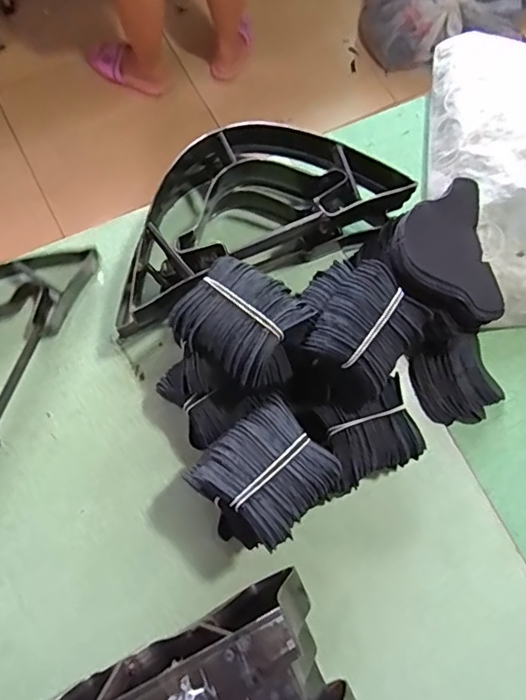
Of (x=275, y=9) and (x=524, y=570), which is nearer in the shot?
(x=524, y=570)

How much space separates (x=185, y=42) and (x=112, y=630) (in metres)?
1.638

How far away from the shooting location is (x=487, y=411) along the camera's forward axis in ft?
1.746

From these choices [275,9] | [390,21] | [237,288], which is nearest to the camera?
[237,288]

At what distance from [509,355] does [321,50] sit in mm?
1311

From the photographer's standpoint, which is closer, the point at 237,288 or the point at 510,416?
the point at 237,288

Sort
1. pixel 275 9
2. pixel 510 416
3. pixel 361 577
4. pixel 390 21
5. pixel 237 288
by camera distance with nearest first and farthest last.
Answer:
pixel 237 288 → pixel 361 577 → pixel 510 416 → pixel 390 21 → pixel 275 9

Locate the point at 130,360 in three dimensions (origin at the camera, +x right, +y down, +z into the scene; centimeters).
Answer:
(-12.7, 1.0, 51.4)

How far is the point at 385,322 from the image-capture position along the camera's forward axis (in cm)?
41.0

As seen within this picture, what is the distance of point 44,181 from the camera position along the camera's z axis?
1477mm

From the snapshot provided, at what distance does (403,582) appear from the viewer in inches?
18.89

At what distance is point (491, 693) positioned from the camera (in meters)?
0.456

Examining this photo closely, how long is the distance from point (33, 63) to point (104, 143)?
0.920ft

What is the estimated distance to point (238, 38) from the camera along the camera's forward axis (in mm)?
1361

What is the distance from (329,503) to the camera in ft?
1.612

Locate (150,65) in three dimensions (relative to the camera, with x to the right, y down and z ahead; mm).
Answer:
(-292, -741, 1394)

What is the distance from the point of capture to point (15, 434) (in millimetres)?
486

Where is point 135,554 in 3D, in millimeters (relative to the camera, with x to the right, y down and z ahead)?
(-111, 179, 469)

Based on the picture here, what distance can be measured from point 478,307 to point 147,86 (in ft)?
4.138

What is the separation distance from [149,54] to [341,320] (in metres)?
1.267

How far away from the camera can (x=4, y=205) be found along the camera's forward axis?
1475 mm

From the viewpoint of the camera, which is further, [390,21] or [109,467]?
[390,21]

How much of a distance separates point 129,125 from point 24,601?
1.307 meters
